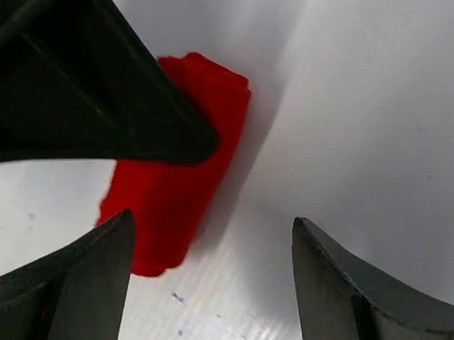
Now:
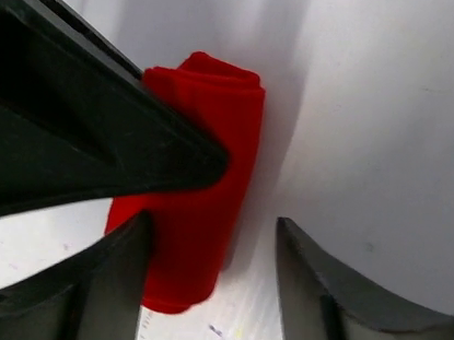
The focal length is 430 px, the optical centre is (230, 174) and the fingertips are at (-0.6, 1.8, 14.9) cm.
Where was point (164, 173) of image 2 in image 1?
[165, 146]
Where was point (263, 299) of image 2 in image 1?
[225, 270]
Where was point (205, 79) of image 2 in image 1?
[210, 71]
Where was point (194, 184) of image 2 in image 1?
[189, 159]
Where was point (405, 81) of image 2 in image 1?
[366, 101]
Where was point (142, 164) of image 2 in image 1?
[149, 135]
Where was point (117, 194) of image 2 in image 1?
[122, 157]
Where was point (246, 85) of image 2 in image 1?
[240, 84]
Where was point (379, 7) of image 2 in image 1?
[350, 40]
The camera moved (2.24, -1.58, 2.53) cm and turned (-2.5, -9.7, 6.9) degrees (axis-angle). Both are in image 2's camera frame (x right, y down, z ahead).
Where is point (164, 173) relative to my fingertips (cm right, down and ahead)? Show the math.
Match in image 1: (165, 146)
Lens distortion: small
With the camera's turn undone = (165, 146) rotated by (2.5, 9.7, -6.9) degrees = (234, 131)
Shift in x = 234 - 164 = 70 px
Pixels from centre = 234 - 230 = 4 px
Depth = (focal length * move right - pixels from centre * move ahead) / shift = (430 * 2.24 - 4 * 2.53) / 70 = (963.2 - 10.12) / 70 = 953.08 / 70 = 13.6 cm
Right of the camera = (x - centre x) * depth / focal length = (164 - 230) * 13.6 / 430 = -2.1 cm
Down from the camera = (y - centre y) * depth / focal length = (173 - 174) * 13.6 / 430 = 0.0 cm
From the fingertips = (right, down, depth) - fingertips = (-2.1, 0.0, 13.6) - (-0.6, 1.8, 14.9) = (-1.5, -1.8, -1.3) cm
Between the fingers? no
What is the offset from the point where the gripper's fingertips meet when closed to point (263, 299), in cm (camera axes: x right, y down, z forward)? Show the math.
Match in image 1: (225, 270)
Lens distortion: small
With the camera's turn undone = (225, 270) rotated by (2.5, 9.7, -6.9) degrees = (309, 247)
Shift in y = 247 - 299 = -52 px
Pixels from centre = 247 - 174 = 73 px
Depth = (focal length * move down - pixels from centre * move ahead) / shift = (430 * (-1.58) - 73 * 2.53) / (-52) = (-679.4 - 184.69) / (-52) = -864.09 / (-52) = 16.6 cm
Right of the camera = (x - centre x) * depth / focal length = (263 - 230) * 16.6 / 430 = 1.3 cm
Down from the camera = (y - centre y) * depth / focal length = (299 - 174) * 16.6 / 430 = 4.8 cm
From the fingertips = (right, down, depth) - fingertips = (1.3, 4.8, 16.6) - (-0.6, 1.8, 14.9) = (1.9, 3.0, 1.7) cm
Between the fingers? no
